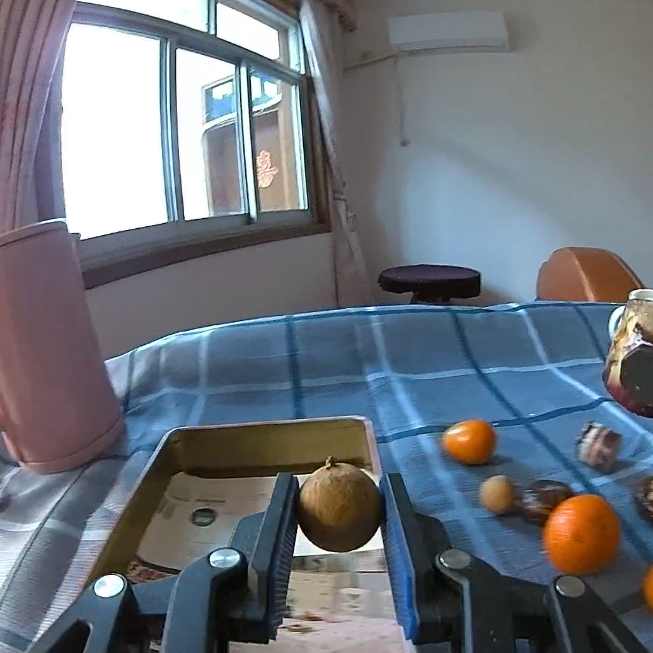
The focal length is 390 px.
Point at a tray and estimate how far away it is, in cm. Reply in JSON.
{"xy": [268, 433], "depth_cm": 27.4}
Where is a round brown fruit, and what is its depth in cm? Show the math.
Location: (339, 505)
Edge pixels: (297, 504), (382, 504)
Apparent span = 382 - 297 = 85 px
Physical span ≈ 2.4 cm
Distance = focal length × physical span / apparent span = 390 × 2.4 / 85 = 11.0 cm
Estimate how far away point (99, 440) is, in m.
0.326
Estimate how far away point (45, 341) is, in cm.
27.5
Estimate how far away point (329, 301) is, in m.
2.519
